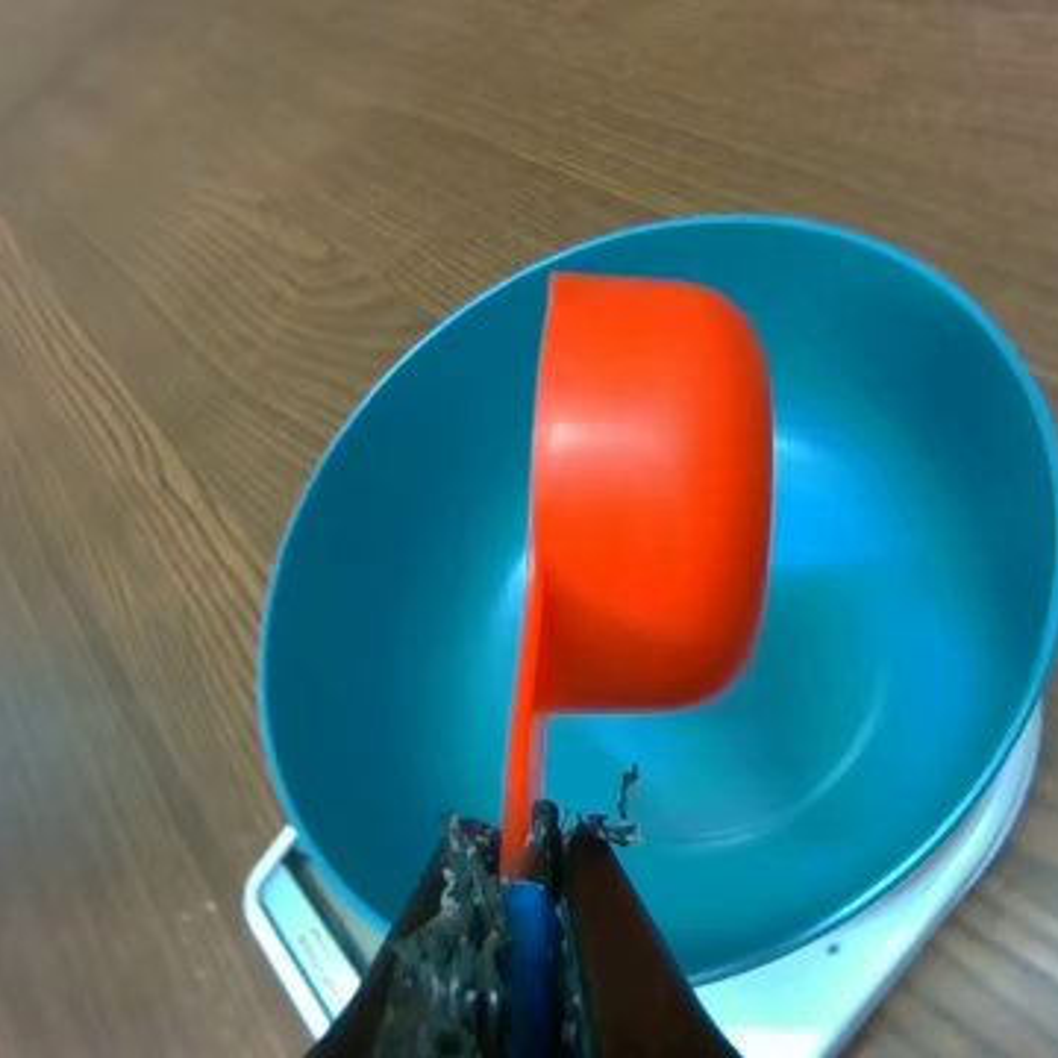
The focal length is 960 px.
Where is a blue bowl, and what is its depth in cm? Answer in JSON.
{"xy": [815, 777], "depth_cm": 21.1}
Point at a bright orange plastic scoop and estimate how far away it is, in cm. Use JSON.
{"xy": [653, 415], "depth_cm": 11.0}
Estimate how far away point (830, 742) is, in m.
0.214
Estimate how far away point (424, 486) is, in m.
0.255
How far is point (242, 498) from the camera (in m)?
0.409
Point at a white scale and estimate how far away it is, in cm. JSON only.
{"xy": [789, 1009], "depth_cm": 20.6}
